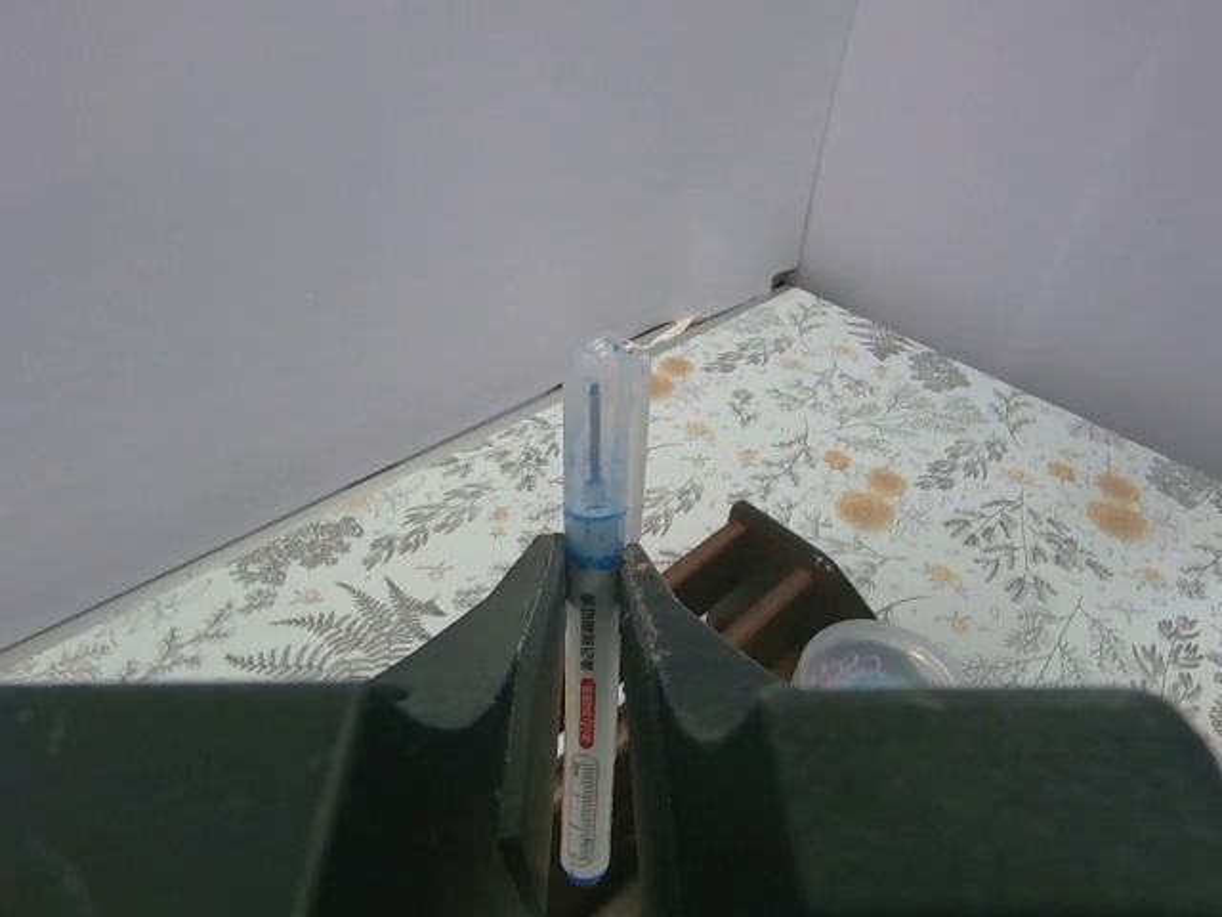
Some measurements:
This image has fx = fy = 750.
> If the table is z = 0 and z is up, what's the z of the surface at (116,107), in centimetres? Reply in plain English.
Its height is 24.8 cm.
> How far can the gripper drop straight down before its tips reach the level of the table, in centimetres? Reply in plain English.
The tips are 24.1 cm up.
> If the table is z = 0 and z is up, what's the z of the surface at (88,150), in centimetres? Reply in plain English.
Its height is 23.2 cm.
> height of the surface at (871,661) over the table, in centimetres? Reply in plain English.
It's 12.7 cm up.
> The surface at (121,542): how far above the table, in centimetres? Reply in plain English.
Its height is 1.6 cm.
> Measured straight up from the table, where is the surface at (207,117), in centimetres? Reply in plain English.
It's 23.7 cm up.
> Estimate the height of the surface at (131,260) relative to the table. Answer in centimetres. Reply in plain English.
It's 17.6 cm up.
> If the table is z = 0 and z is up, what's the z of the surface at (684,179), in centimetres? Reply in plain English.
Its height is 12.8 cm.
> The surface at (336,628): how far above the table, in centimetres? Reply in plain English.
It's 0.0 cm up.
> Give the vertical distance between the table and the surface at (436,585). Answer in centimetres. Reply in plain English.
It's 0.0 cm up.
